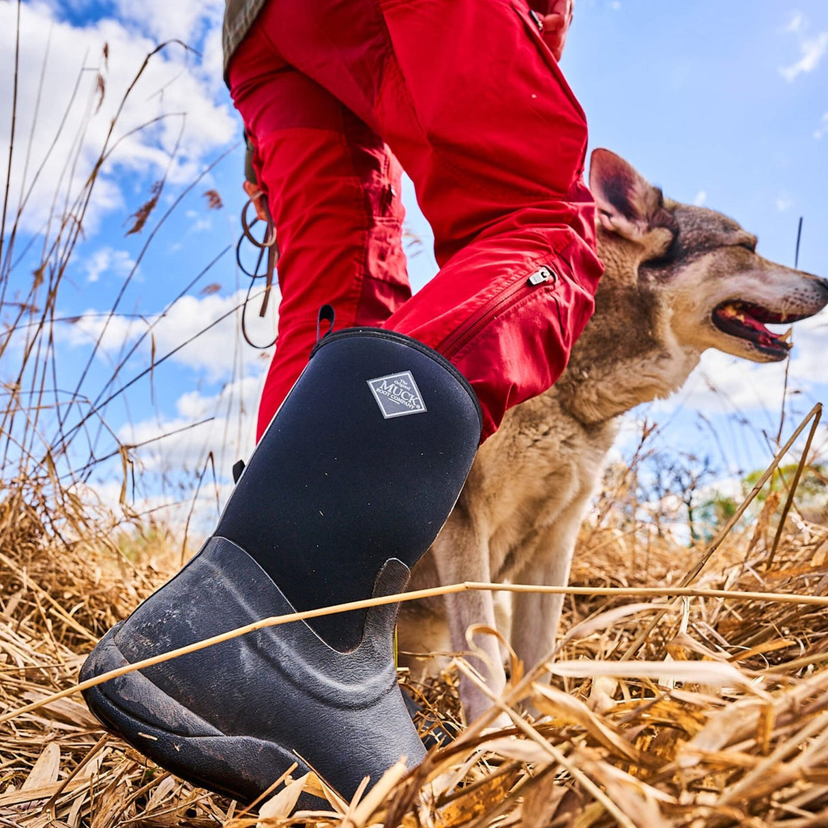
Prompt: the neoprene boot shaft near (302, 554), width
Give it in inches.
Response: 6.0 in

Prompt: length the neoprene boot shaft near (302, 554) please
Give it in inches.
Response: 14.6 in

